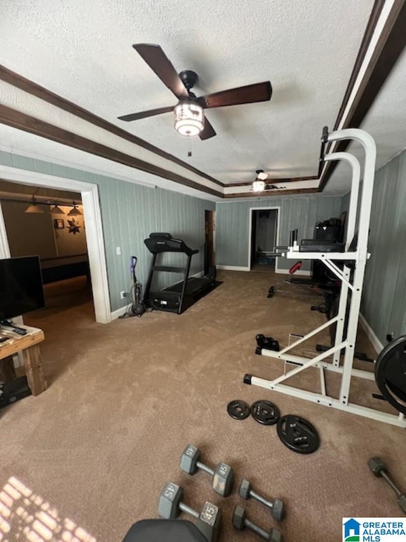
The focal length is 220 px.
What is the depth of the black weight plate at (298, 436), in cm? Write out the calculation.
Opposite edges: (277, 434), (319, 434)
Real size ≈ 29.5 cm
Size in pixels = 319 - 277 = 42 px
Distance = focal length × real size / size in pixels = 220 × 29.5 / 42 = 154.5 cm
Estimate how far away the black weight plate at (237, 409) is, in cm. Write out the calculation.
Opposite edges: (226, 409), (250, 409)
Real size ≈ 19.2 cm
Size in pixels = 250 - 226 = 24 px
Distance = focal length × real size / size in pixels = 220 × 19.2 / 24 = 176.0 cm
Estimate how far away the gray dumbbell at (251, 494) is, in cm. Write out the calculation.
Opposite edges: (239, 484), (285, 514)
Real size ≈ 28.3 cm
Size in pixels = √((285 - 239)² + (514 - 484)²) = 55 px
Distance = focal length × real size / size in pixels = 220 × 28.3 / 55 = 113.2 cm
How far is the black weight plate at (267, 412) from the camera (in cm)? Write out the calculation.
Opposite edges: (250, 412), (280, 412)
Real size ≈ 23.6 cm
Size in pixels = 280 - 250 = 30 px
Distance = focal length × real size / size in pixels = 220 × 23.6 / 30 = 173.1 cm
